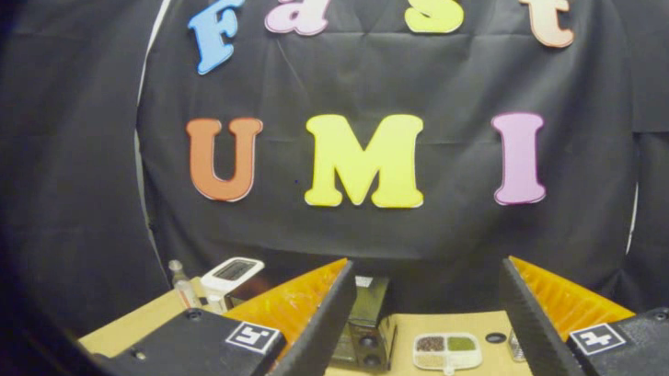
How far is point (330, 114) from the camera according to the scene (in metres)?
0.894

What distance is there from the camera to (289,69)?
0.910 m

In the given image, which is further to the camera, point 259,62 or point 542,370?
point 259,62

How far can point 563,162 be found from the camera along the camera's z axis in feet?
2.330

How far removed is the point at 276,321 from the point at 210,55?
1173mm

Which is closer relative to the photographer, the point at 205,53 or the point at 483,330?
the point at 483,330

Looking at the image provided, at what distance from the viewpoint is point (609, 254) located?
665 mm

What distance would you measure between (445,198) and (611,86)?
72.4 centimetres

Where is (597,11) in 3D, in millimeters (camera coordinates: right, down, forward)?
(895, -744, 584)

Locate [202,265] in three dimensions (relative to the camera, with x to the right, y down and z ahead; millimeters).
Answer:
(-521, 335, 1036)

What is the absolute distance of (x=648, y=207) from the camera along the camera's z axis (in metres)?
0.553

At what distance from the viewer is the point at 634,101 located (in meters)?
0.582

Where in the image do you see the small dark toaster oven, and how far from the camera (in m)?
[367,327], 0.494 m

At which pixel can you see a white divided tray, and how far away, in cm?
[446,351], 57.2 cm

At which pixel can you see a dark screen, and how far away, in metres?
(232, 274), 0.799 metres

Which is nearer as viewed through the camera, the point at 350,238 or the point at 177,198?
the point at 350,238

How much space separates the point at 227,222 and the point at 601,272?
1.279 meters

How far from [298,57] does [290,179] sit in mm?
447

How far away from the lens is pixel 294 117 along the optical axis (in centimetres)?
91.9

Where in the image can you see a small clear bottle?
[183, 285]

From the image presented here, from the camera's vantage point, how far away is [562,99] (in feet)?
2.202
